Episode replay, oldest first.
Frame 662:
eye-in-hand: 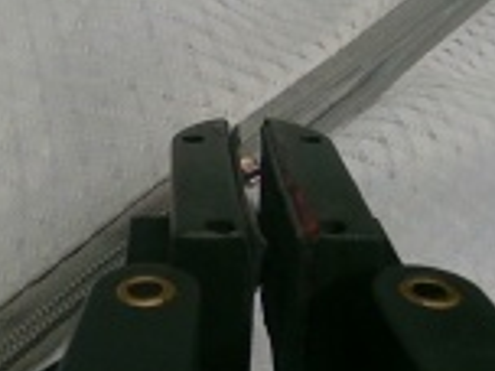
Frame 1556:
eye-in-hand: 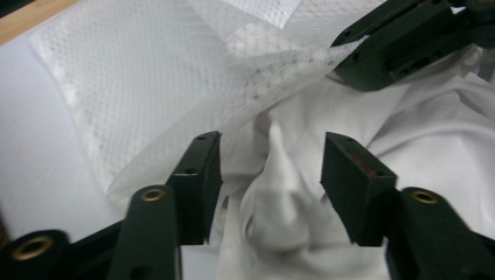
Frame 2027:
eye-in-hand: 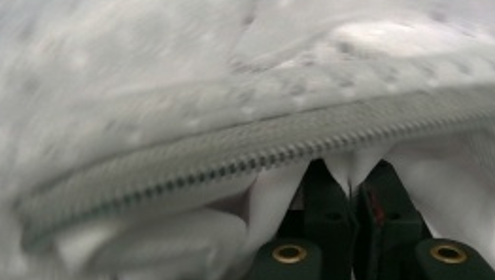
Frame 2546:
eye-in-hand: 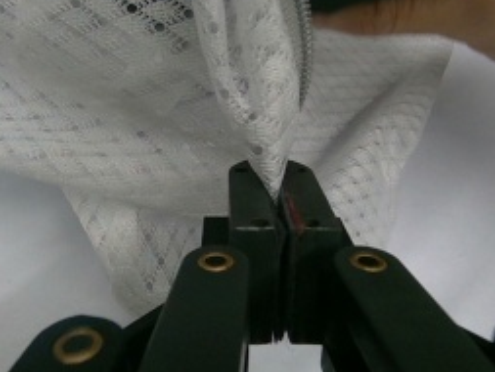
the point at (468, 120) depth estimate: 19.9 centimetres.
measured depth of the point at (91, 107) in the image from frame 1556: 22.2 centimetres.
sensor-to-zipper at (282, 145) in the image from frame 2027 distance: 8.9 centimetres.
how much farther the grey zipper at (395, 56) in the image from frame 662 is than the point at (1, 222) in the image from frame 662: 5.6 centimetres.
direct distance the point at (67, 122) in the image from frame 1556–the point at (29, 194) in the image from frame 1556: 6.3 centimetres.
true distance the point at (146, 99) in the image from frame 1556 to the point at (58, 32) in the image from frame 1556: 13.4 centimetres.
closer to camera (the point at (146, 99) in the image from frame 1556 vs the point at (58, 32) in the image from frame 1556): The point at (146, 99) in the image from frame 1556.
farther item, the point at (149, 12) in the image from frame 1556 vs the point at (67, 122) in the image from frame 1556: The point at (149, 12) in the image from frame 1556.
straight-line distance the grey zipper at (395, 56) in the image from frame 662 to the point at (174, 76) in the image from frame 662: 6.8 centimetres.
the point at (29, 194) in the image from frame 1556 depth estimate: 19.5 centimetres.
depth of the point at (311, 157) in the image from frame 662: 9.9 centimetres.
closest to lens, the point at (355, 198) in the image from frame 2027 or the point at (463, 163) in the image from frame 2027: The point at (355, 198) in the image from frame 2027.
